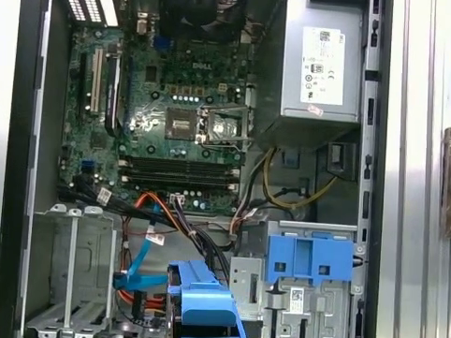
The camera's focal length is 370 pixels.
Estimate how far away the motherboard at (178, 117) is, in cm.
49.4
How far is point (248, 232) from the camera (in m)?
0.429
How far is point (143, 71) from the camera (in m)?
0.508
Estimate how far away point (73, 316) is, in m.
0.407
